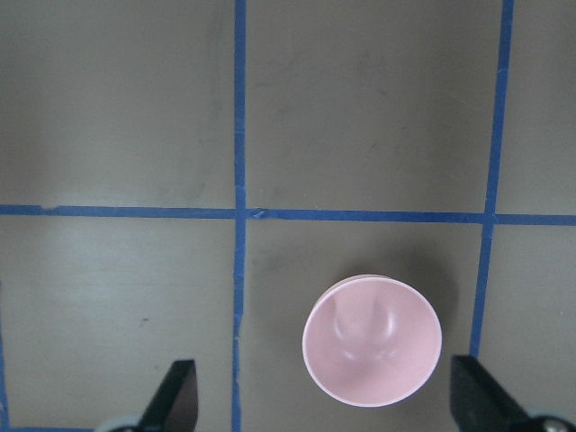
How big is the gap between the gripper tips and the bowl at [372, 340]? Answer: About 10.2 inches from the bowl at [372, 340].
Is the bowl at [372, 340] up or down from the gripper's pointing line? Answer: The gripper should go down.
